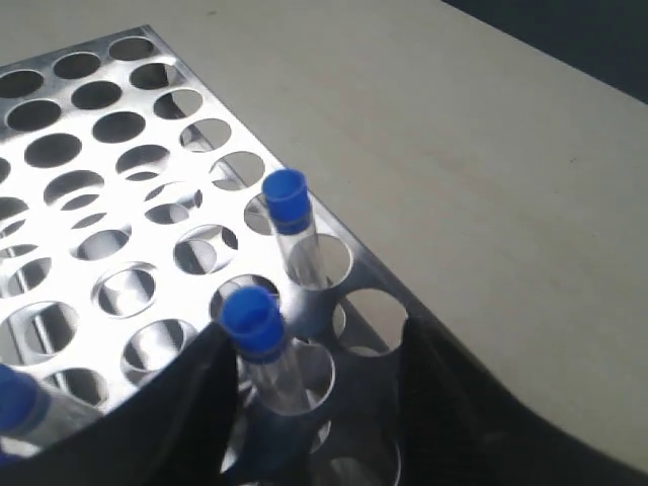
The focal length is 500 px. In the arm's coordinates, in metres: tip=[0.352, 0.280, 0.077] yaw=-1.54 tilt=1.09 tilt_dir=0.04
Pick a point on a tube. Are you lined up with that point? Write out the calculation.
Tube: at (253, 322)
Spot straight below the gripper: (319, 378)
Offset right in the picture ≈ -0.014 m
Offset up in the picture ≈ -0.003 m
Picture right, in the arm's axes = (cos(yaw), sin(yaw)) = (cos(-1.54), sin(-1.54)) = (0.031, -1.000)
Picture up, in the arm's axes = (-sin(yaw), cos(yaw)) = (1.000, 0.031)
Move = offset right × picture right + offset up × picture up = -0.014 × (0.031, -1.000) + (-0.003) × (1.000, 0.031) = (-0.003, 0.014) m
New position = tip + move = (0.352, 0.280) + (-0.003, 0.014) = (0.349, 0.294) m
Length of the move = √((-0.003)² + 0.014²) = 0.014 m
Lined up (within 0.02 m)? 0.014 < 0.02, so yes
